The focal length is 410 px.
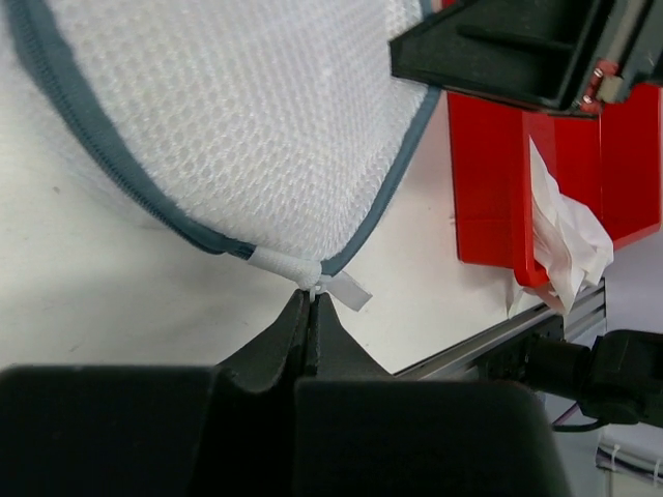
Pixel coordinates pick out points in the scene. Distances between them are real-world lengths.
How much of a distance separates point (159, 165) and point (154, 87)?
0.020 metres

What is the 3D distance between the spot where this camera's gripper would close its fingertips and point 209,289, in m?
0.112

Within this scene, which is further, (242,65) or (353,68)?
(353,68)

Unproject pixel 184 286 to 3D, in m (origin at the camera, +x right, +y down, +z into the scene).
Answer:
(-0.083, 0.020, 0.231)

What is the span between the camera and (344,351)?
89 millimetres

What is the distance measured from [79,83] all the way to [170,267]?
0.467 feet

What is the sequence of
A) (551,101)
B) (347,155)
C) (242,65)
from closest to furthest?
(242,65) → (347,155) → (551,101)

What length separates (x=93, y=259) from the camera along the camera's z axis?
20.1cm

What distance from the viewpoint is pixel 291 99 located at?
12.6cm

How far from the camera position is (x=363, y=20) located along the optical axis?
0.158m

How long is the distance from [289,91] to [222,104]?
0.076ft

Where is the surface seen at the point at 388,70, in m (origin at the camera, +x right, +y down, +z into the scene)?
(0.026, -0.081, 0.181)

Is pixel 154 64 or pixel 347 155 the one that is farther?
pixel 347 155

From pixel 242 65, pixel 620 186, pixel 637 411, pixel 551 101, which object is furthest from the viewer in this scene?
pixel 620 186

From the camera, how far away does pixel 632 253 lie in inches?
25.24

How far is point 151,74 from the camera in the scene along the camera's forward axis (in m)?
0.103

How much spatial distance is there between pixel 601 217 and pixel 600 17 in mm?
583

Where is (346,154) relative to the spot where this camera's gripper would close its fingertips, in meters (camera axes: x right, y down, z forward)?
(0.012, -0.051, -0.007)

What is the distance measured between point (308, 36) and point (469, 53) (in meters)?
0.088

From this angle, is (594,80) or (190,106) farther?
(594,80)

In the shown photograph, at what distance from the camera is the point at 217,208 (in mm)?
116

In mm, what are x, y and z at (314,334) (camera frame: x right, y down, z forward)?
(-4, 21, 100)

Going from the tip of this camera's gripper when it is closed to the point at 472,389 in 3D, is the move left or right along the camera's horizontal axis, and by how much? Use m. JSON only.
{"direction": "right", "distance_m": 0.018}

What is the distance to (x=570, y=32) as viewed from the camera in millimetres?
170

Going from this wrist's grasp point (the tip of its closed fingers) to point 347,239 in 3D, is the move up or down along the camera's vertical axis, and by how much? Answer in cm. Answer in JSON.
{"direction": "up", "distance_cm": 2.2}

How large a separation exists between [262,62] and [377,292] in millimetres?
237

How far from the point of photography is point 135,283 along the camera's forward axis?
0.214 meters
